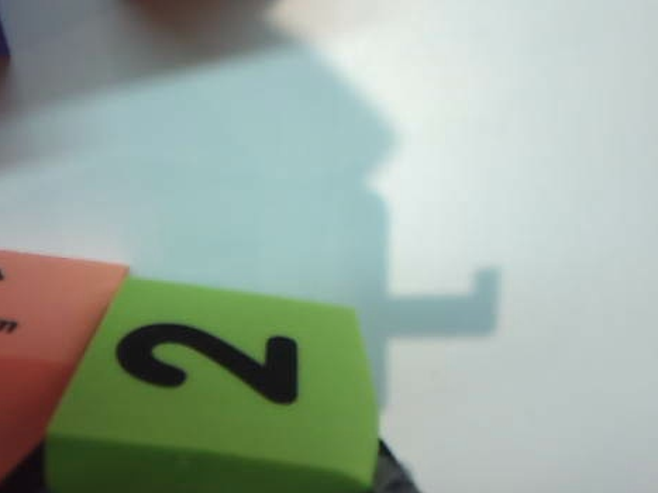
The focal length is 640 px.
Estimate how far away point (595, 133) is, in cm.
15.6
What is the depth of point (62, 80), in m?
0.14
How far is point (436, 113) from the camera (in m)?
0.15
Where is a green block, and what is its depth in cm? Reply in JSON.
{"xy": [216, 419], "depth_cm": 9.0}
